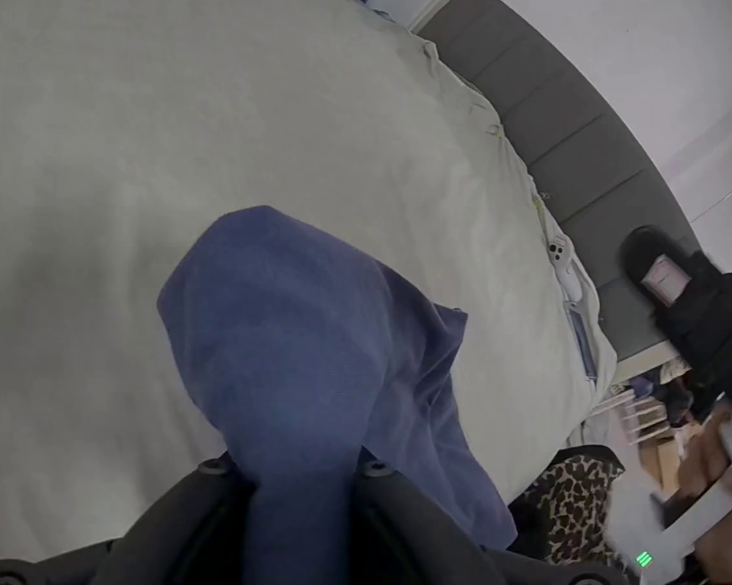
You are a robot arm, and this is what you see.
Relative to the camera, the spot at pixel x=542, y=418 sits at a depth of 0.411 metres.
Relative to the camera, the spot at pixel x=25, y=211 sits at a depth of 0.122 metres.
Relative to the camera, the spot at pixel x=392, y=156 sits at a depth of 0.407 metres.
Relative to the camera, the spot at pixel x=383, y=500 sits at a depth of 0.083 metres.
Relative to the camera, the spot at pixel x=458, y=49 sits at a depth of 0.914 metres.
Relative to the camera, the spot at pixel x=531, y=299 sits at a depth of 0.523 metres.
